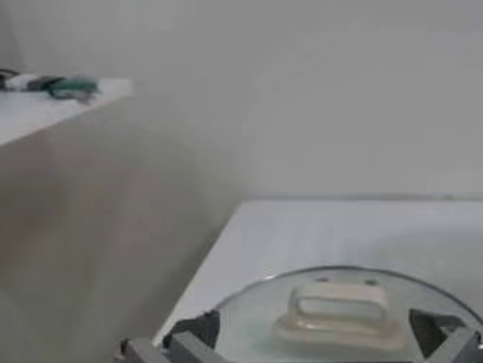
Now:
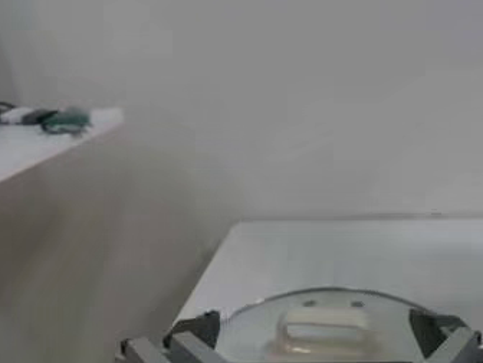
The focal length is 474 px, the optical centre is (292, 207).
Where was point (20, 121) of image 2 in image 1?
[26, 88]
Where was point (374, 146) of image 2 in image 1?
[388, 124]
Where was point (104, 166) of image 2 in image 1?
[110, 140]
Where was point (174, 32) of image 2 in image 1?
[185, 2]
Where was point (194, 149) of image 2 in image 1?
[203, 124]
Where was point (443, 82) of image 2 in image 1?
[462, 60]
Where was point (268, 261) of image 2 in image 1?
[277, 239]
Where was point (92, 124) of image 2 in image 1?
[100, 91]
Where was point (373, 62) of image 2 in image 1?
[390, 37]
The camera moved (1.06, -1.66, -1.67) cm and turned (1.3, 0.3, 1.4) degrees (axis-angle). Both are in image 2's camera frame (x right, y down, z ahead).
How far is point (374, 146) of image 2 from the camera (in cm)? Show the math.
In image 1: (388, 124)
Lens distortion: small
With the camera's turn undone = (388, 124) rotated by (-1.3, -0.3, -1.4) degrees = (383, 133)
Disparity in y = 133 - 146 = -13 px
Pixels from centre = 133 - 207 = -74 px
Depth = (focal length × move down - pixels from centre × move ahead) / disparity = (474 × (-1.66) - (-74) × (-1.67)) / (-13) = (-786.84 - 123.58) / (-13) = -910.42 / (-13) = 70.0 cm
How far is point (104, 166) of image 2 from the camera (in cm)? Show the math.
In image 1: (110, 140)
Lens distortion: small
With the camera's turn undone = (110, 140) rotated by (-1.3, -0.3, -1.4) degrees = (106, 155)
Disparity in y = 155 - 166 = -11 px
Pixels from centre = 155 - 207 = -52 px
Depth = (focal length × move down - pixels from centre × move ahead) / disparity = (474 × (-1.66) - (-52) × (-1.67)) / (-11) = (-786.84 - 86.84) / (-11) = -873.68 / (-11) = 79.4 cm
